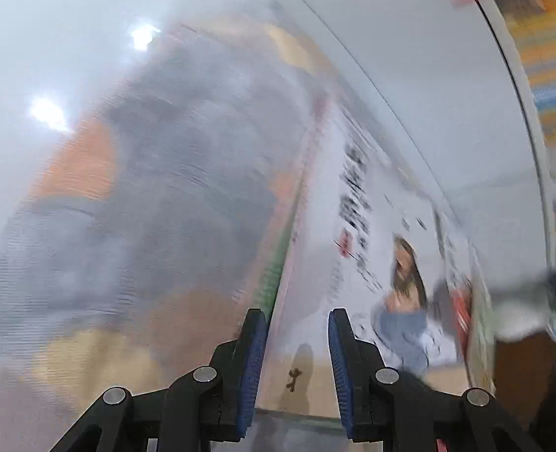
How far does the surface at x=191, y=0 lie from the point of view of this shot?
approx. 157 mm

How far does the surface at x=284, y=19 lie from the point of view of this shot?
approx. 227 mm

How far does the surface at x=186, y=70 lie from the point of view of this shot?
approx. 143 mm

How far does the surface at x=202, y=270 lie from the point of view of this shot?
approx. 127 mm

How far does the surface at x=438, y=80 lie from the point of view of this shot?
approx. 291 mm

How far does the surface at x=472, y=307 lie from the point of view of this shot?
approx. 406 mm

